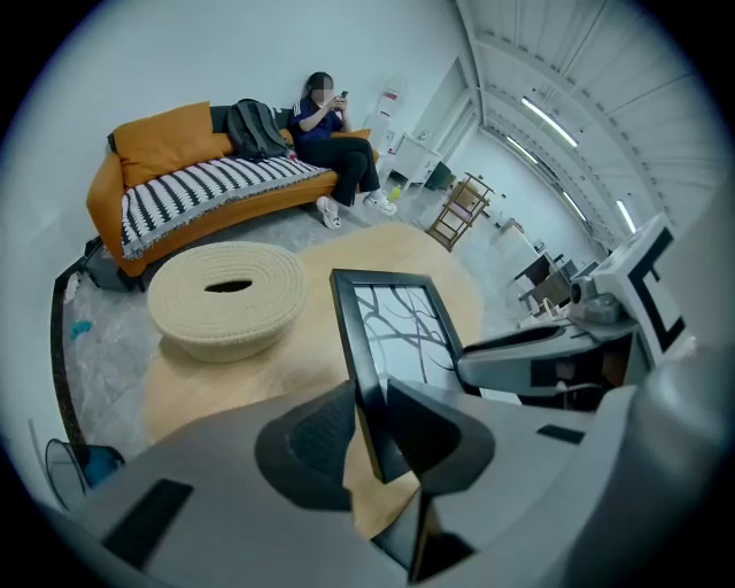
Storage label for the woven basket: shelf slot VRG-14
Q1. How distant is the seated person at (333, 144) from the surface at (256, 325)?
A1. Approximately 1.205 meters

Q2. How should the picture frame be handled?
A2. Grip it gently by the border and keep it steady.

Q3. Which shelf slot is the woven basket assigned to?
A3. The woven basket is assigned to shelf slot VRG-14.

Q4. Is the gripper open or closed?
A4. It is mostly closed, with its jaws around the edge of a dark frame.

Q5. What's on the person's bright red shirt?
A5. The shirt is dark blue, not red.

